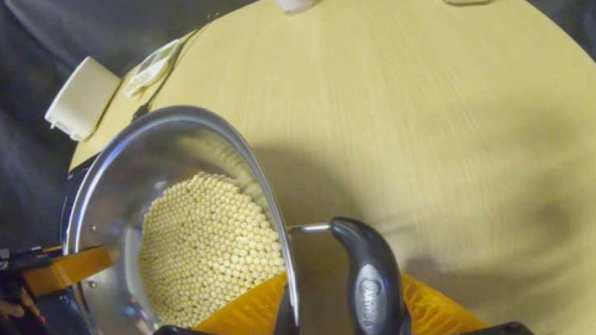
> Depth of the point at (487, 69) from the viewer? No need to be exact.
20 cm
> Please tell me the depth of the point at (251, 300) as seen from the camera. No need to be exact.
10 cm
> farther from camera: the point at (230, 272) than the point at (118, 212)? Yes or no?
No
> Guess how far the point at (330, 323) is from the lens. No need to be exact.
16 cm
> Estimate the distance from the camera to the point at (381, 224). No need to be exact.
19 cm
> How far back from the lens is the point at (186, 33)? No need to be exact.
58 cm
